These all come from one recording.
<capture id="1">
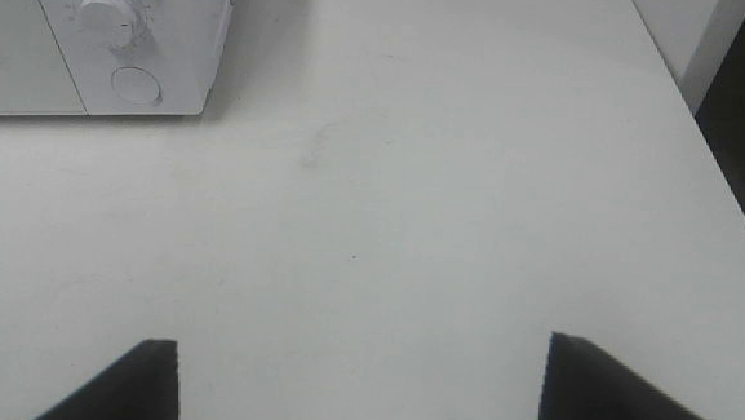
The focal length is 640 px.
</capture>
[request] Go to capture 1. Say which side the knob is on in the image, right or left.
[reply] left
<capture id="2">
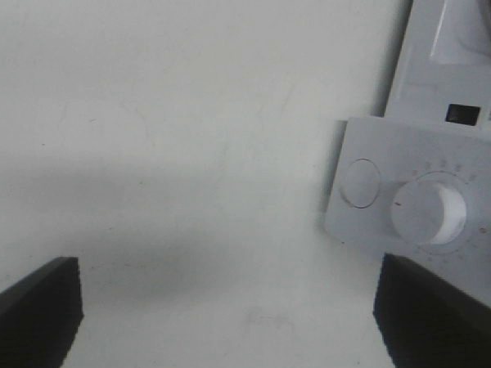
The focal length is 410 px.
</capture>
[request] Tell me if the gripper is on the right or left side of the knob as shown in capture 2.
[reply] left
